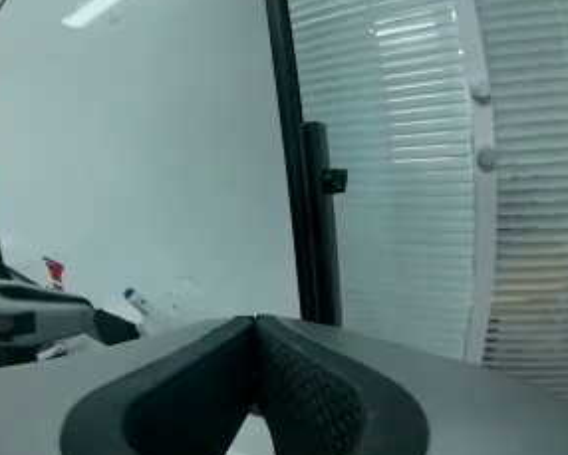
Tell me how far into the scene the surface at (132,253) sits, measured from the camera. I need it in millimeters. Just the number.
446

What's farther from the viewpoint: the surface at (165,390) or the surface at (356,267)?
surface at (356,267)

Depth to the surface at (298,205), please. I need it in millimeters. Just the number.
296

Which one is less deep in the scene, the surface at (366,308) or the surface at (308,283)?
surface at (308,283)

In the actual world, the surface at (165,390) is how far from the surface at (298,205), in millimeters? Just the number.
238

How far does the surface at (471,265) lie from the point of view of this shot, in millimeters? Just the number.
488

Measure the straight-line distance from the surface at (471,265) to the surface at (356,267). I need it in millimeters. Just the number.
208

